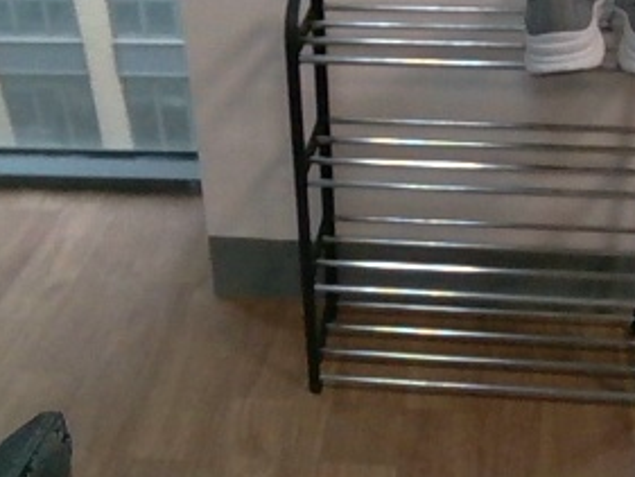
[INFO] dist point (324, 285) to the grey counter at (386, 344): not in frame
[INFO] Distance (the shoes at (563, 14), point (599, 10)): 0.077 m
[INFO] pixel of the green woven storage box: not in this picture
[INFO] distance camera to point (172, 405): 1.186 m
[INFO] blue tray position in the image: not found
